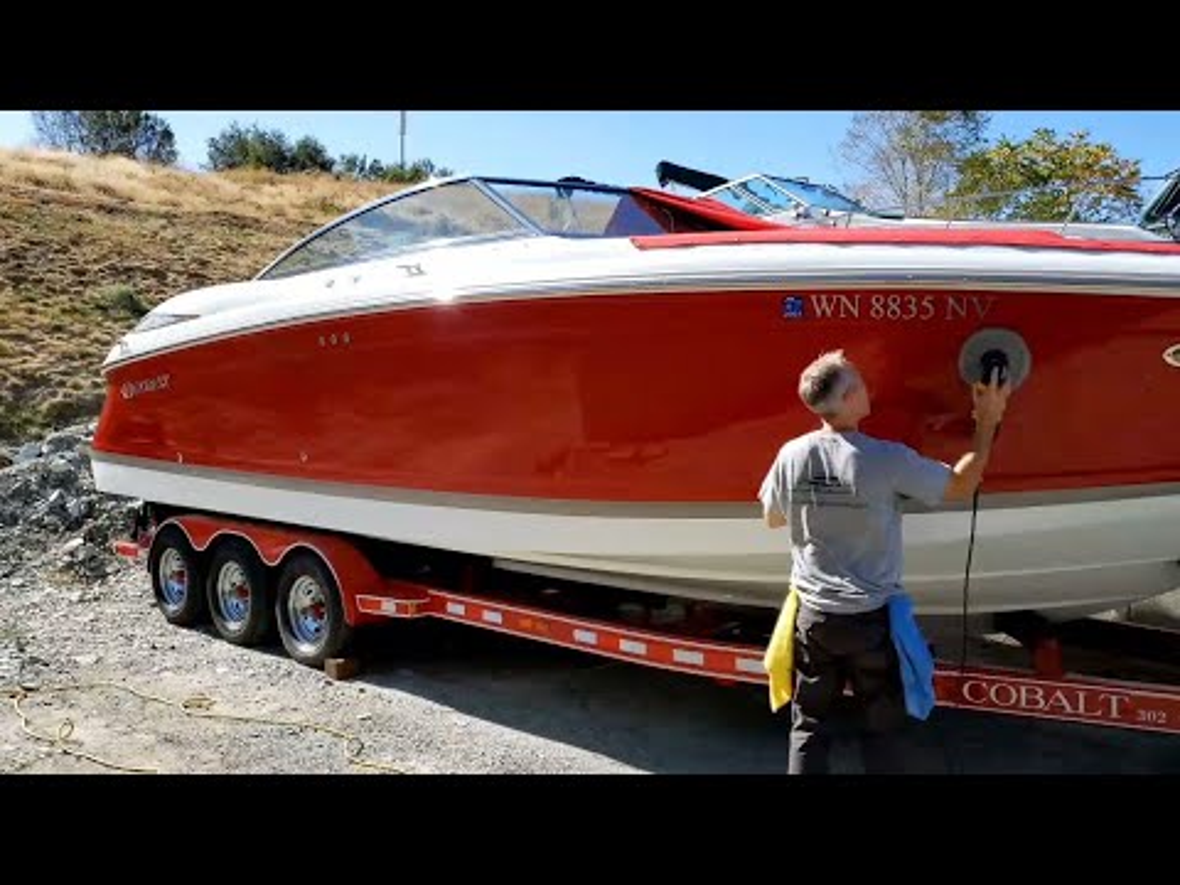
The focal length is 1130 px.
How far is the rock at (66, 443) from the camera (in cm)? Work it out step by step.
Endpoints: (42, 444), (85, 439)
True span ≈ 38.2 cm
Span in the image = √((85 - 42)² + (444 - 439)²) = 43 px
Distance from the camera = focal length × true span / span in the image = 1130 × 38.2 / 43 = 1003.9 cm
